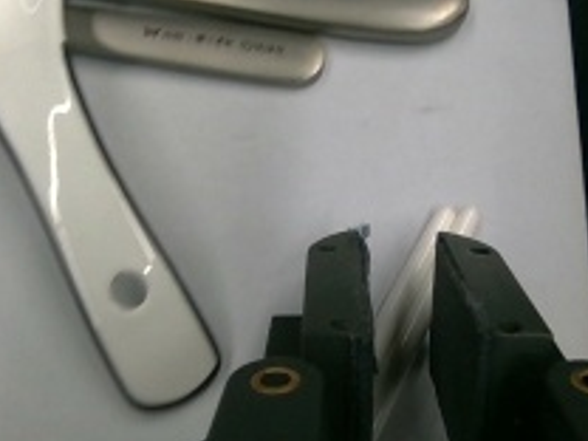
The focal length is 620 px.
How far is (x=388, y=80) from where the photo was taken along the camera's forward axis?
0.434ft

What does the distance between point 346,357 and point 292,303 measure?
1.72 inches

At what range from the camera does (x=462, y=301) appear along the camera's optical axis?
80 mm

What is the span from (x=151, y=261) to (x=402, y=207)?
1.92 inches

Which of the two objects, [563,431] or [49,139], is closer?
[563,431]

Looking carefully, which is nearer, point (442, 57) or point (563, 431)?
point (563, 431)

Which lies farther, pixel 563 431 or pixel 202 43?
pixel 202 43

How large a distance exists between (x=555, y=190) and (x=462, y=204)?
19 mm

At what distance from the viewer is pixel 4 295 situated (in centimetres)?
11.9

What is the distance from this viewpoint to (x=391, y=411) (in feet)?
0.329

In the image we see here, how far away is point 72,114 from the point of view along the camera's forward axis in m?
0.115

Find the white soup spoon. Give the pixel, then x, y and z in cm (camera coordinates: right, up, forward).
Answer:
[49,120], at (-4.3, 1.8, 11.4)

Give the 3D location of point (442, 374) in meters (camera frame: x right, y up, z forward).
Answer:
(0.021, -0.022, 0.085)

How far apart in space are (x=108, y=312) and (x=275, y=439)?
2.22 inches

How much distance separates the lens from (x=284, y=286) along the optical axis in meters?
0.116

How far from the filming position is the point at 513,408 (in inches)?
2.78

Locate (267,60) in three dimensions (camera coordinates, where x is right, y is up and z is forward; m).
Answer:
(-0.005, 0.034, 0.133)

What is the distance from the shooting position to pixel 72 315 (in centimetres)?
11.6
